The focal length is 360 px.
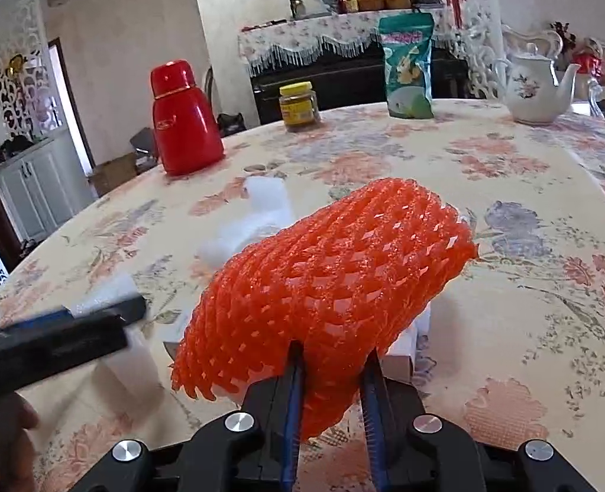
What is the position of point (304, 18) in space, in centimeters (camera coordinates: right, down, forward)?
(-1.7, -164.8, 226.9)

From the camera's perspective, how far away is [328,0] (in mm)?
2211

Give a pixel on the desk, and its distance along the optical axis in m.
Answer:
(592, 347), 0.167 m

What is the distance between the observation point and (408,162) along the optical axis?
1.648 feet

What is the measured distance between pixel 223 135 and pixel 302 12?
1.11 metres

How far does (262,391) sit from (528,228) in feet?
1.01

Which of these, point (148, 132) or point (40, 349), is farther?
point (148, 132)

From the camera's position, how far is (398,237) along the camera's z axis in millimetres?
116

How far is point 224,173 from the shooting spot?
64.0cm

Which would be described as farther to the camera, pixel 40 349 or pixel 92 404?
pixel 92 404

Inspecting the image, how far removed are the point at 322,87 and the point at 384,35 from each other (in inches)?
64.09

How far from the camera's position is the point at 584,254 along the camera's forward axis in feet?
0.80

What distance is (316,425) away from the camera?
114mm

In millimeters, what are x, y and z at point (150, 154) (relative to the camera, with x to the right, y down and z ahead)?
(-1700, -1027, 3732)

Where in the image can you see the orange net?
(326,288)

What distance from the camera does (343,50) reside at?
225.3cm

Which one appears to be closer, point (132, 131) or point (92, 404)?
point (92, 404)

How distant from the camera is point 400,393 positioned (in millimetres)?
86

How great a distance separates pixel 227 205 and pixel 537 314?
40.5cm
